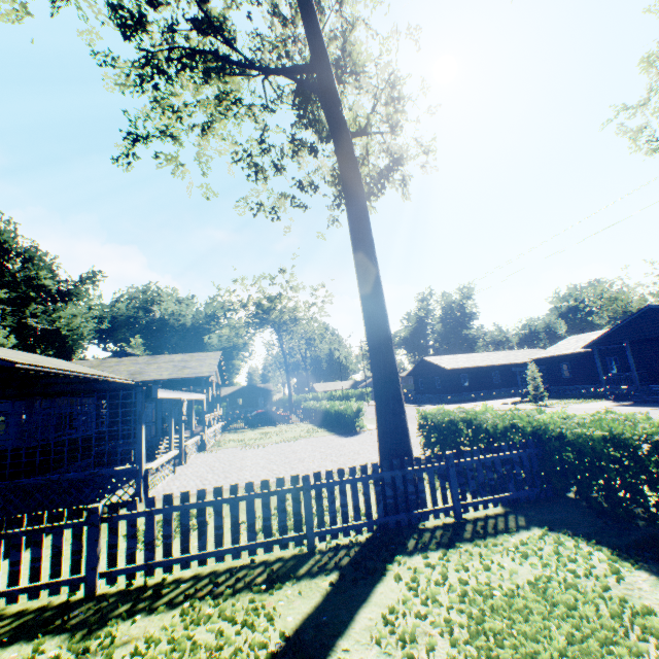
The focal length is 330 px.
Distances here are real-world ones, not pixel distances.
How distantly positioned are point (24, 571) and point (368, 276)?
8921 millimetres

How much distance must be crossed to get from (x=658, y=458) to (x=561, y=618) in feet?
12.8

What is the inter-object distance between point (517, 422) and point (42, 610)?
9.60m

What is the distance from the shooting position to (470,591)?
436cm

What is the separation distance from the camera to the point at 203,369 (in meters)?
21.4

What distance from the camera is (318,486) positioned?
621 centimetres

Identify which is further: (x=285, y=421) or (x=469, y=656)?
(x=285, y=421)

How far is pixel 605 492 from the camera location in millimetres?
5801

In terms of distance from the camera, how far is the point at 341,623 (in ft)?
13.1

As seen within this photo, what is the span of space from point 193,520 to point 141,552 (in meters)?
1.61

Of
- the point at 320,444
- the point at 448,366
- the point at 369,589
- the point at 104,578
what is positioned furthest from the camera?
the point at 448,366

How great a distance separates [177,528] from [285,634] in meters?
5.00

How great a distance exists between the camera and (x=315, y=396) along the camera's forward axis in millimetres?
72812

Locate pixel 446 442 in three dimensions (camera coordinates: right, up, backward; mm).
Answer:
(3782, -3649, -10664)

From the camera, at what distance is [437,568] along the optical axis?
4957 mm

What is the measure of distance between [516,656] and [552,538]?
2937 mm

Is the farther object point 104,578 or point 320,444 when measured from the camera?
point 320,444

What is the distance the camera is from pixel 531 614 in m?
3.79

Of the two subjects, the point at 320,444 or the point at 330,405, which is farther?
the point at 330,405

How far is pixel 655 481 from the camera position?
16.9 feet

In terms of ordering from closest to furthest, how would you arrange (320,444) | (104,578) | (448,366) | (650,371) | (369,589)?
(369,589)
(104,578)
(320,444)
(650,371)
(448,366)

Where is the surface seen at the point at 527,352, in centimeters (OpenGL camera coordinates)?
(3126, -365, -5197)

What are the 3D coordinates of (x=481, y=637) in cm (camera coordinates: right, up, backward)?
(161, -327, -350)
